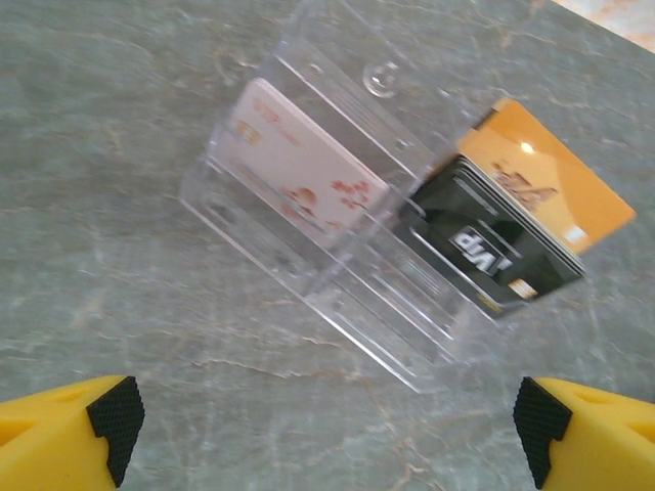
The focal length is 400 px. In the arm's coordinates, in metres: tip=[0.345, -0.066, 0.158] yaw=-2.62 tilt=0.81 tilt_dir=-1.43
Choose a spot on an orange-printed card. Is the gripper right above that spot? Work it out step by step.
Orange-printed card: at (513, 147)
Going straight down, the gripper lands at: (234, 377)
Gap right in the image: about 0.115 m
Gap up in the image: about 0.109 m
Image right, in the arm's axes = (cos(yaw), sin(yaw)) = (cos(-2.62), sin(-2.62)) = (-0.867, -0.498)
Image up, in the arm's axes = (-sin(yaw), cos(yaw)) = (0.498, -0.867)
Move = gap right * image right + gap up * image up = 0.115 * (-0.867, -0.498) + 0.109 * (0.498, -0.867) = (-0.045, -0.152) m
Target = tip + move = (0.345, -0.066) + (-0.045, -0.152) = (0.300, -0.218) m
Distance to move = sqrt((-0.045)^2 + (-0.152)^2) = 0.159 m
Lined up (within 0.02 m)? 0.159 >= 0.02, so no
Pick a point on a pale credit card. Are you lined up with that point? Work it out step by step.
Pale credit card: at (290, 161)
Going straight down, the gripper lands at: (234, 377)
Gap right in the image: about 0.015 m
Gap up in the image: about 0.111 m
Image right, in the arm's axes = (cos(yaw), sin(yaw)) = (cos(-2.62), sin(-2.62)) = (-0.867, -0.498)
Image up, in the arm's axes = (-sin(yaw), cos(yaw)) = (0.498, -0.867)
Move = gap right * image right + gap up * image up = 0.015 * (-0.867, -0.498) + 0.111 * (0.498, -0.867) = (0.042, -0.104) m
Target = tip + move = (0.345, -0.066) + (0.042, -0.104) = (0.387, -0.170) m
Distance to move = sqrt(0.042^2 + (-0.104)^2) = 0.112 m
Lined up (within 0.02 m)? 0.112 >= 0.02, so no
